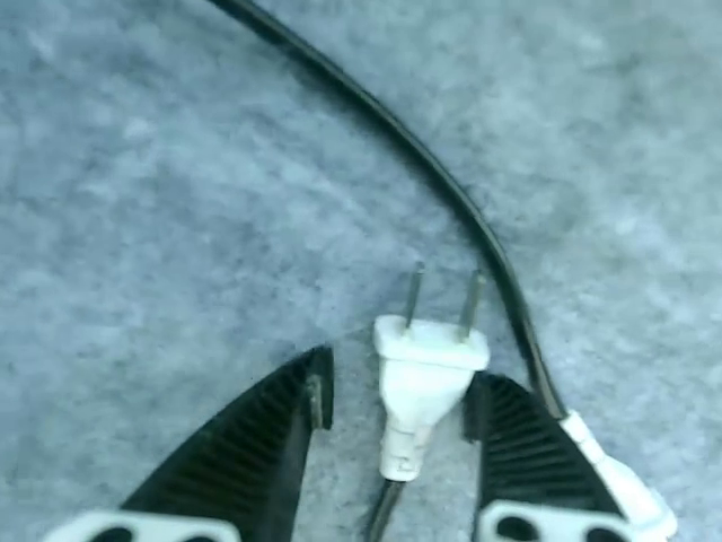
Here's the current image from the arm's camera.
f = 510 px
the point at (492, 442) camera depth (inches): 3.8
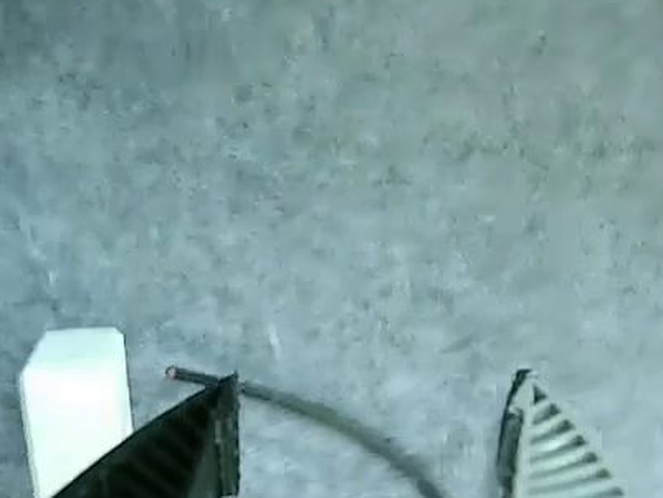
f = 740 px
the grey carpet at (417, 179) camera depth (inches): 8.1
